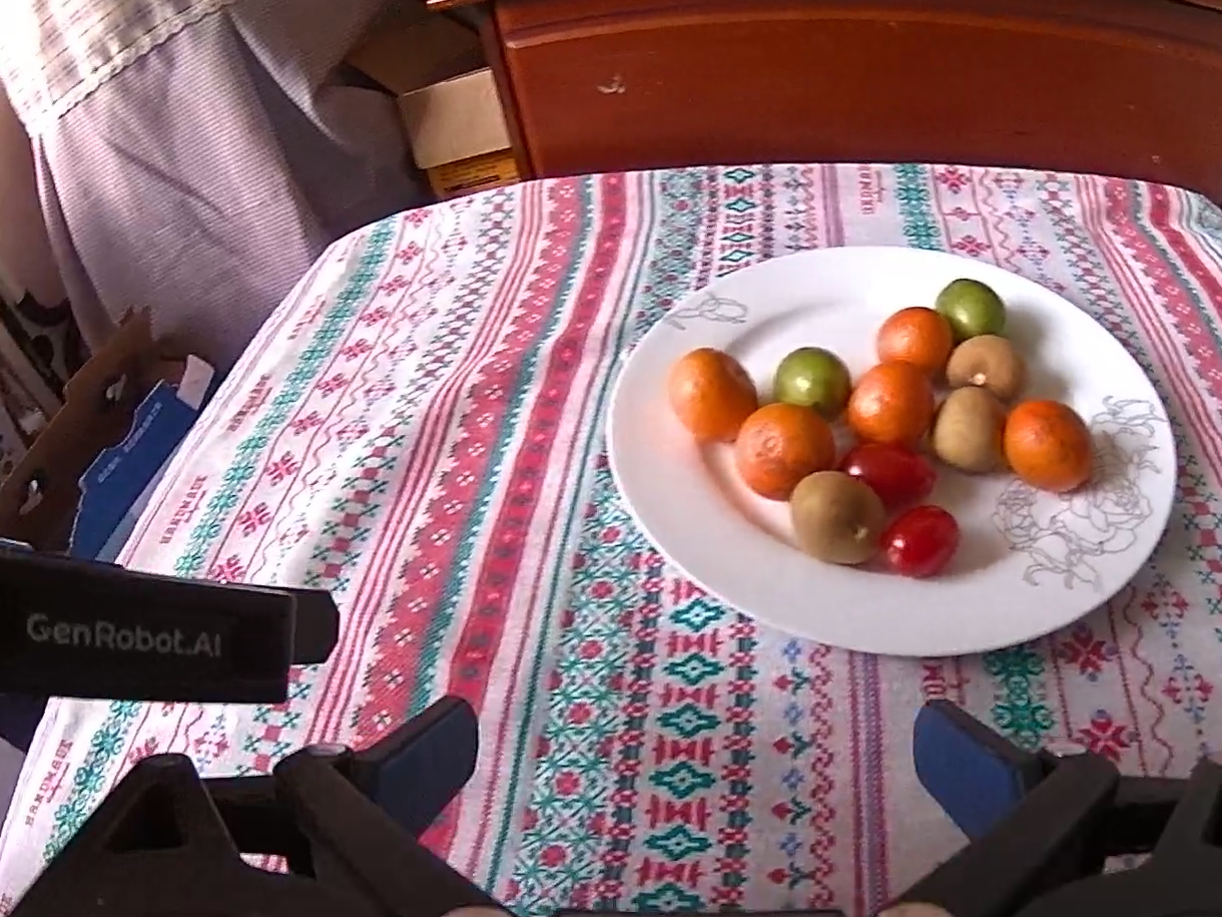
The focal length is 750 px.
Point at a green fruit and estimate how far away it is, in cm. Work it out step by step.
Location: (813, 375)
Endpoints: (779, 366), (848, 393)
Span in the image = sqrt((848 - 779)^2 + (393 - 366)^2) = 74 px
True span: about 2.5 cm
Depth = focal length * true span / span in the image = 750 * 2.5 / 74 = 25.3 cm
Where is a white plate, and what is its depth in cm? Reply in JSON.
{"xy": [1036, 560], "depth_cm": 21.0}
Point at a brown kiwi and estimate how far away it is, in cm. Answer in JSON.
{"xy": [986, 362], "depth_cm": 24.5}
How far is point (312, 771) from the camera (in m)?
0.080
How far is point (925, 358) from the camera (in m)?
0.256
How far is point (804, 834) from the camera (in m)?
0.177
